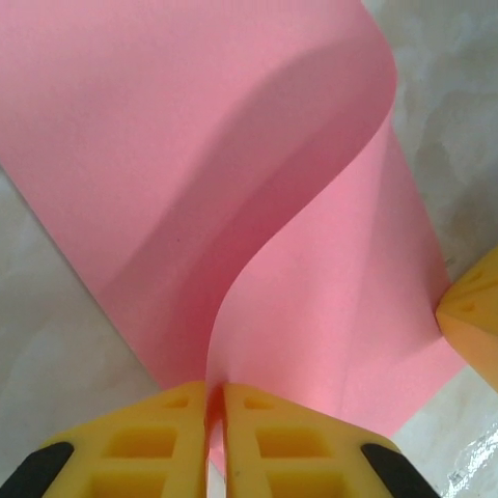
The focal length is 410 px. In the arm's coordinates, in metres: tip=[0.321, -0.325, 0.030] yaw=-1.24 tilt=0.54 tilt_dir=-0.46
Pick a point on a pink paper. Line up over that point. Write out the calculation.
Pink paper: pixel (201, 149)
Going straight down, the gripper lands at: (196, 378)
Offset right in the picture ≈ 0.001 m
Offset up in the picture ≈ 0.058 m
Picture right, in the arm's axes = (cos(yaw), sin(yaw)) = (cos(-1.24), sin(-1.24)) = (0.325, -0.946)
Picture up, in the arm's axes = (-sin(yaw), cos(yaw)) = (0.946, 0.325)
Move = offset right × picture right + offset up × picture up = 0.001 × (0.325, -0.946) + 0.058 × (0.946, 0.325) = (0.055, 0.018) m
Target = tip + move = (0.321, -0.325) + (0.055, 0.018) = (0.376, -0.307) m
Length of the move = √(0.055² + 0.018²) = 0.058 m
Lined up before moving (within 0.02 m)? 0.058 ≥ 0.02, so no
